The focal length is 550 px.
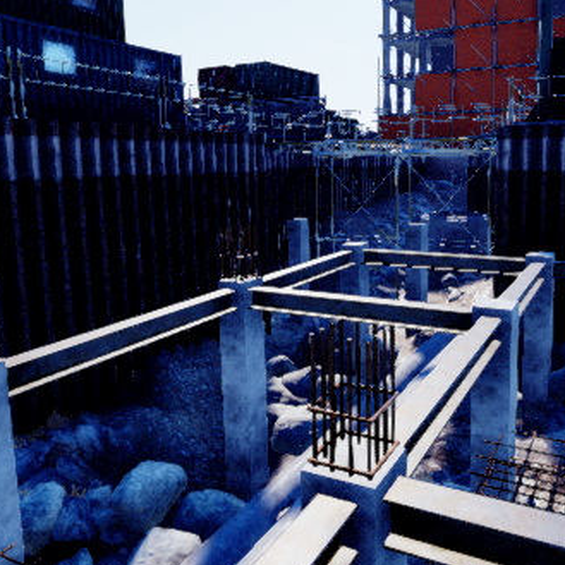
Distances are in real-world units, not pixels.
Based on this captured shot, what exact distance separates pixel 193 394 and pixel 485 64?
4566 cm

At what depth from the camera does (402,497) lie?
158 inches

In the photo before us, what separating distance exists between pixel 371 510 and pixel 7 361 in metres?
5.38

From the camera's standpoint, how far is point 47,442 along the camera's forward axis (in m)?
12.7

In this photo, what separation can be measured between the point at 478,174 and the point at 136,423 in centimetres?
2019

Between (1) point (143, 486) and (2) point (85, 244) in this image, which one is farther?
(2) point (85, 244)

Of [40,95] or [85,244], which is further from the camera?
[40,95]

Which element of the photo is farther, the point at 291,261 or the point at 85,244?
the point at 291,261

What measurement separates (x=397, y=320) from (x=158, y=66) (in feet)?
42.0

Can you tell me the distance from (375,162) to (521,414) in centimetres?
2473

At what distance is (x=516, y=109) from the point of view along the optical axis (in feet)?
156

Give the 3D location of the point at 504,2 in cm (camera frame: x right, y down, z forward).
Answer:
(2041, -2589, 4595)

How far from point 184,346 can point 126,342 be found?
25.0ft

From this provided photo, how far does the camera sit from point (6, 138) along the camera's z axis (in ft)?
38.4

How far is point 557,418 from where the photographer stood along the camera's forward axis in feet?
41.6

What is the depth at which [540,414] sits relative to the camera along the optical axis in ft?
42.2

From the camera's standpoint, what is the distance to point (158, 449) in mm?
13073

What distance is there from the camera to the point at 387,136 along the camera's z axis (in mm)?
55099

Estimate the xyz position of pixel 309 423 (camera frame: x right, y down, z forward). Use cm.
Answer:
(74, 319, 1309)

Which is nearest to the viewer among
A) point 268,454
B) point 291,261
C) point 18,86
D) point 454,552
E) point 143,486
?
point 454,552

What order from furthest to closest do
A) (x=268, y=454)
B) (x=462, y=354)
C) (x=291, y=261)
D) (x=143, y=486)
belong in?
(x=291, y=261), (x=268, y=454), (x=143, y=486), (x=462, y=354)

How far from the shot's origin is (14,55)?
14229 millimetres

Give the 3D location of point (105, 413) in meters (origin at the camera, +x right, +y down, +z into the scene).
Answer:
(-4.05, 3.02, 14.40)
